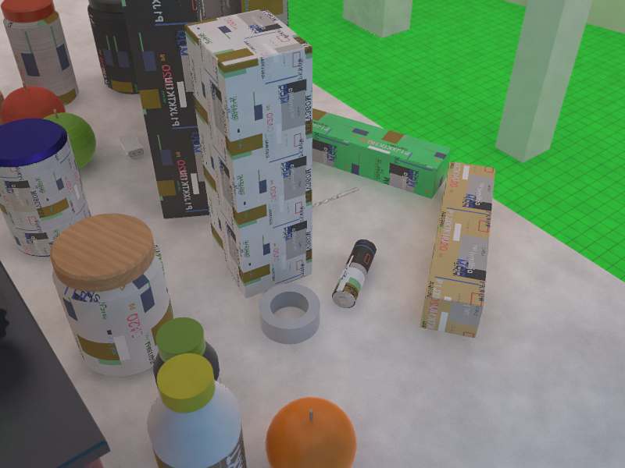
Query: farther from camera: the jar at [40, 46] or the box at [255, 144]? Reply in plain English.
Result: The jar lies farther out.
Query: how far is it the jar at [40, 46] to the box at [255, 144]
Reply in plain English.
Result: About 42.6 cm apart.
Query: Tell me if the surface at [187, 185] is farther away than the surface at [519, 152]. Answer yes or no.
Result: no
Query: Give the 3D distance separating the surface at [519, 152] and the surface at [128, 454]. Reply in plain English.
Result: My estimate is 192.5 cm.
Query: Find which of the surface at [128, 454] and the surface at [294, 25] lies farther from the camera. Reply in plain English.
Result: The surface at [294, 25].
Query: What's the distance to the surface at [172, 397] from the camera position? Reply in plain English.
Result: About 33.6 cm from the camera.
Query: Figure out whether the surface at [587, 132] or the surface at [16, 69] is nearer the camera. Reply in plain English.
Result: The surface at [16, 69] sits closer.
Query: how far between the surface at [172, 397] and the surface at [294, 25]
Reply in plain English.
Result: The distance is about 286.5 cm.
